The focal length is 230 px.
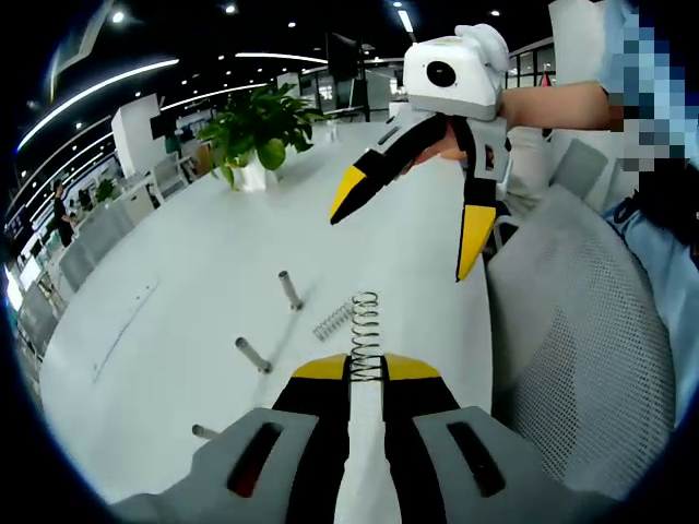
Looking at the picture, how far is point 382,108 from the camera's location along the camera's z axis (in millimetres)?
5284

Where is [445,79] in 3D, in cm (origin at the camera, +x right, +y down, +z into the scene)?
(6.3, -12.9, 12.4)

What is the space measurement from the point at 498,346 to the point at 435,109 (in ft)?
0.842

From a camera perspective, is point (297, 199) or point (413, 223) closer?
point (413, 223)

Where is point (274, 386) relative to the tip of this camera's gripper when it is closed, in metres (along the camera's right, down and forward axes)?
(-0.091, 0.078, 0.085)

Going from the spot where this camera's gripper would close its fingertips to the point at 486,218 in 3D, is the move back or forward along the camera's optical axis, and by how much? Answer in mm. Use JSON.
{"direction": "forward", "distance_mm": 28}

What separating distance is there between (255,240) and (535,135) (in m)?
0.951

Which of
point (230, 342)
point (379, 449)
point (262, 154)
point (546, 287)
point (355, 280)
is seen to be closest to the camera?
point (379, 449)

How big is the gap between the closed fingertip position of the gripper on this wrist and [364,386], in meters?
0.107

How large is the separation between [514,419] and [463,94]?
0.291 metres

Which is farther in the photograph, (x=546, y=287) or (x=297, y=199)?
(x=297, y=199)

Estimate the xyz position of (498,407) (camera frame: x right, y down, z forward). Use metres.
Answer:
(0.149, 0.163, 0.173)

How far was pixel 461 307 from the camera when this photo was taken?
25.5cm

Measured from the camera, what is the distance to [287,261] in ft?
1.169

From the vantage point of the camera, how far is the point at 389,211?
44.5cm

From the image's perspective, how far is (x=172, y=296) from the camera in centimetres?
31.3

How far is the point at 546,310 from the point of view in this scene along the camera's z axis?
0.567ft

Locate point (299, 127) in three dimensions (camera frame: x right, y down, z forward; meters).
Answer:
(-0.171, -0.373, 0.581)

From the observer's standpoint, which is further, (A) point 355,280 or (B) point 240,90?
(B) point 240,90

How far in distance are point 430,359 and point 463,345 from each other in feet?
0.133

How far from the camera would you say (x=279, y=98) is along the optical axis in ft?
1.560

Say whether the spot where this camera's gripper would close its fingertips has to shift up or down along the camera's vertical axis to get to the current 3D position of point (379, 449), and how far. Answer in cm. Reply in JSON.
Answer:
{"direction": "down", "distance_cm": 10.9}

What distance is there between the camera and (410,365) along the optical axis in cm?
9.3

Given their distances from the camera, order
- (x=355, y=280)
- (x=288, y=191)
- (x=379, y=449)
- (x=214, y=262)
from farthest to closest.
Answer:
1. (x=288, y=191)
2. (x=214, y=262)
3. (x=355, y=280)
4. (x=379, y=449)

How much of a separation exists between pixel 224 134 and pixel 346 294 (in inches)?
21.25

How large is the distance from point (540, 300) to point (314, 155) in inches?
34.67

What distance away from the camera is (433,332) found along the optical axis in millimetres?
236
